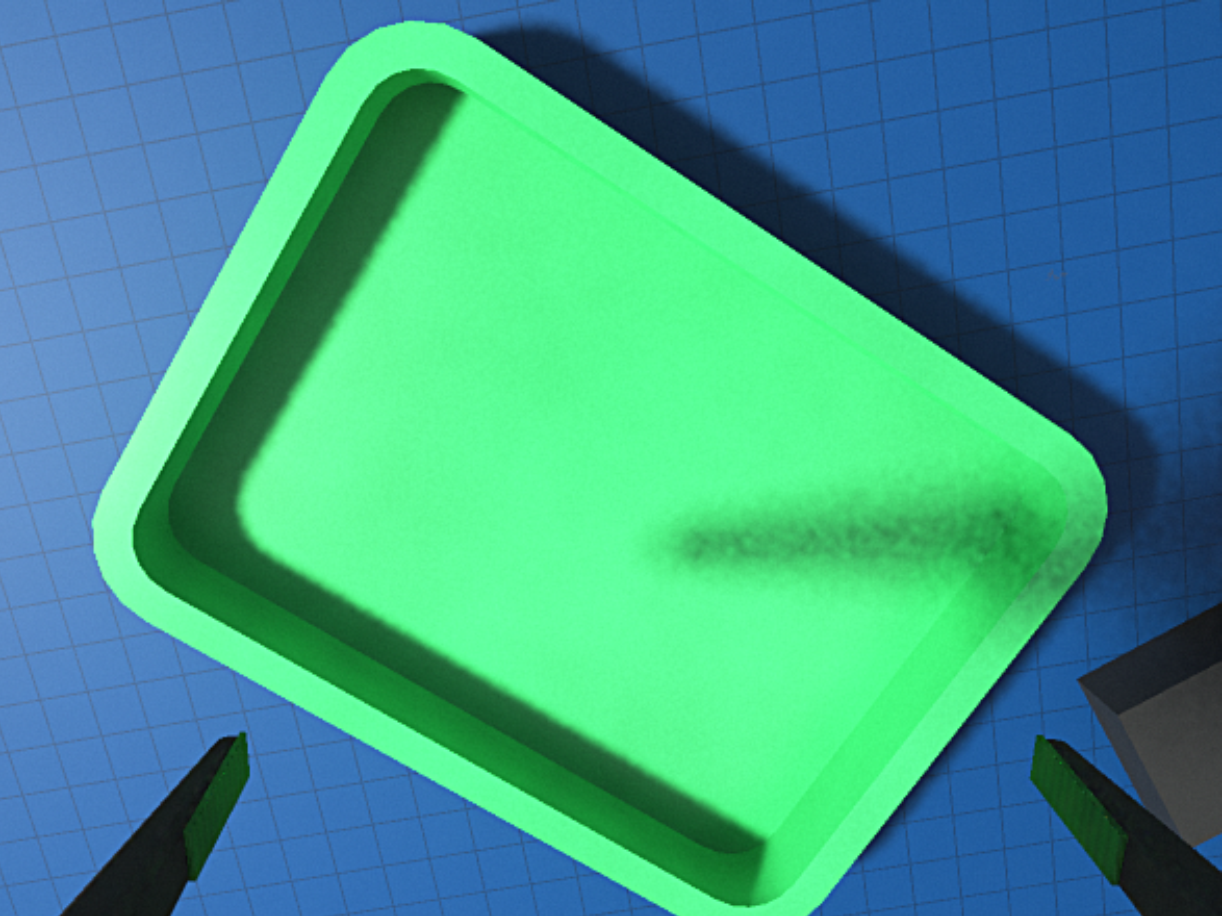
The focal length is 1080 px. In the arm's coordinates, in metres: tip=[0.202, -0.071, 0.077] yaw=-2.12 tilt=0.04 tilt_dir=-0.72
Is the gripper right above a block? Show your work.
Block: pixel (1168, 723)
Spot straight below the gripper: (610, 573)
Error right in the image ≈ 0.102 m
Error up in the image ≈ -0.024 m
Image right, in the arm's axes = (cos(yaw), sin(yaw)) = (cos(-2.12), sin(-2.12)) = (-0.522, -0.853)
Image up, in the arm's axes = (-sin(yaw), cos(yaw)) = (0.853, -0.522)
Move = error right · image right + error up · image up = 0.102 · (-0.522, -0.853) + (-0.024) · (0.853, -0.522) = (-0.074, -0.074) m
New position = tip + move = (0.202, -0.071) + (-0.074, -0.074) = (0.128, -0.145) m
Length of the move = √((-0.074)² + (-0.074)²) = 0.105 m
Lined up (within 0.02 m)? 0.105 ≥ 0.02, so no
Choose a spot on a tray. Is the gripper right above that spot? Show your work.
Tray: pixel (588, 492)
Spot straight below the gripper: (610, 573)
Error right in the image ≈ -0.004 m
Error up in the image ≈ 0.015 m
Image right, in the arm's axes = (cos(yaw), sin(yaw)) = (cos(-2.12), sin(-2.12)) = (-0.522, -0.853)
Image up, in the arm's axes = (-sin(yaw), cos(yaw)) = (0.853, -0.522)
Move = error right · image right + error up · image up = -0.004 · (-0.522, -0.853) + 0.015 · (0.853, -0.522) = (0.015, -0.004) m
New position = tip + move = (0.202, -0.071) + (0.015, -0.004) = (0.217, -0.075) m
Length of the move = √(0.015² + (-0.004)²) = 0.016 m
Lined up (within 0.02 m)? 0.016 < 0.02, so yes
